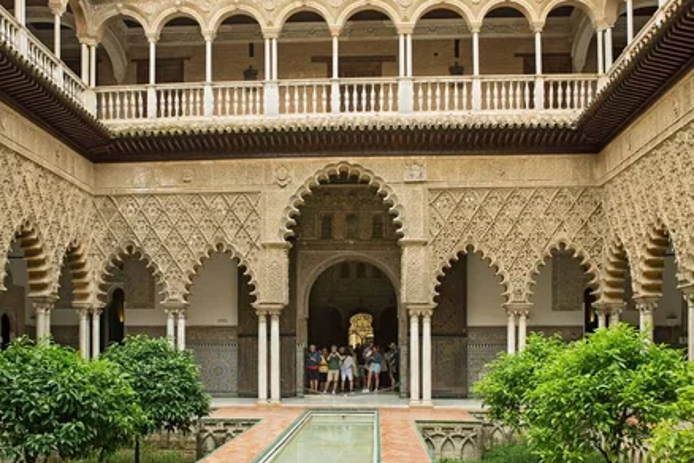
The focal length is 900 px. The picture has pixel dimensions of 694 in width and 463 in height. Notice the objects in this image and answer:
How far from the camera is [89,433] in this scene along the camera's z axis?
759 centimetres

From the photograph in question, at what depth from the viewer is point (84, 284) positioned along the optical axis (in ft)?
50.8

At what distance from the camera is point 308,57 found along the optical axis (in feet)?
58.8

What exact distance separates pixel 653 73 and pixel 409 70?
16.6 feet

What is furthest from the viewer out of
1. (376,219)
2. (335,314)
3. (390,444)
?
(335,314)

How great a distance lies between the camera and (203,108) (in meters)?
15.8

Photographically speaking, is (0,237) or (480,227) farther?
(480,227)

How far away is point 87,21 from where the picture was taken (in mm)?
15663

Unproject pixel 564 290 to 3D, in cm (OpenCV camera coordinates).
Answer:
(422, 115, 1750)

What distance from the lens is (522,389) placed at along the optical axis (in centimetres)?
1056

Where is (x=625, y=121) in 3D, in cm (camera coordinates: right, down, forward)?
(410, -162, 1343)

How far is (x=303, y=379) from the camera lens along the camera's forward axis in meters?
17.8

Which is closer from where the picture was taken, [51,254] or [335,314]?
[51,254]

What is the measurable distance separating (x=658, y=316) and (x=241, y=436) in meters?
9.70

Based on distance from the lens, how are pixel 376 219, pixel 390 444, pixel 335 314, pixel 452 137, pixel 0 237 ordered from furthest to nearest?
pixel 335 314, pixel 376 219, pixel 452 137, pixel 0 237, pixel 390 444

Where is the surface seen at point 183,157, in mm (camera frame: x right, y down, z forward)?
(-2851, -1279, 15691)

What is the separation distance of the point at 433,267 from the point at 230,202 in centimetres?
368

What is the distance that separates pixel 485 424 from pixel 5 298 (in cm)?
930

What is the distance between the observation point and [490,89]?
16335 millimetres

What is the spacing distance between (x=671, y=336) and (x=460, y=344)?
3.97 m

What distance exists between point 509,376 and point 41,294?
288 inches

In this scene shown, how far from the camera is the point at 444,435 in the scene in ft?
41.0
